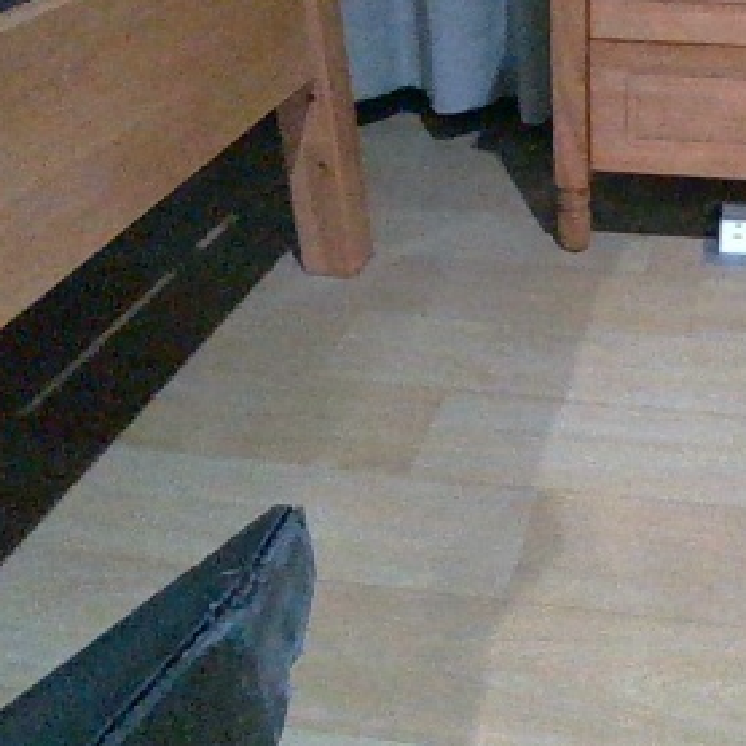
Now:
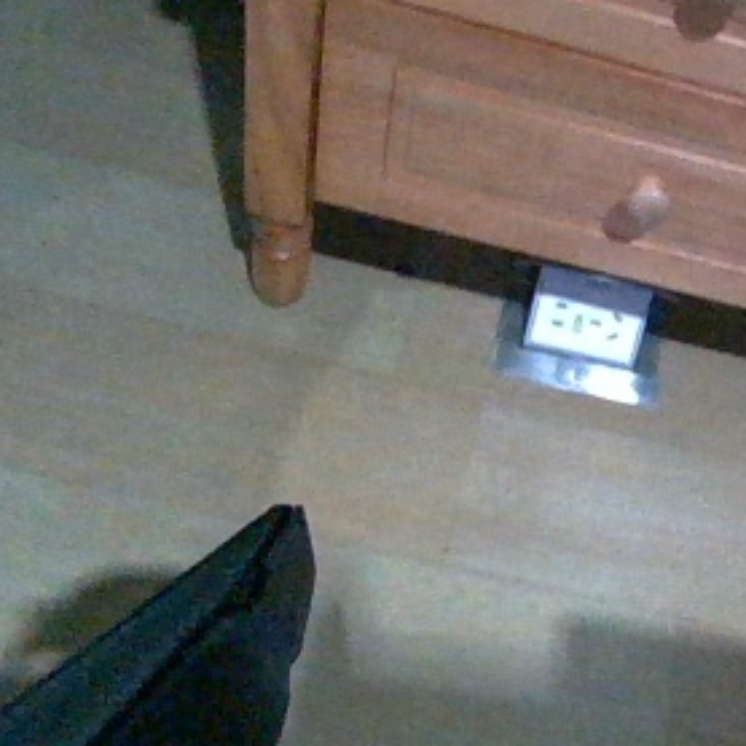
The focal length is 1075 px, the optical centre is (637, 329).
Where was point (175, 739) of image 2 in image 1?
on the gripper
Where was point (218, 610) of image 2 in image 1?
on the gripper
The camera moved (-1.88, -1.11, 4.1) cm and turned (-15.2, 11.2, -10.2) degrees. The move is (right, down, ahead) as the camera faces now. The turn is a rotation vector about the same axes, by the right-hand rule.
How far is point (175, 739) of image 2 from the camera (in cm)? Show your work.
In image 1: it moves with the camera, so can't triangulate
Estimated depth ≈ 7.7 cm
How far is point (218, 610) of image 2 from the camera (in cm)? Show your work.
In image 1: it moves with the camera, so can't triangulate
Estimated depth ≈ 8.2 cm
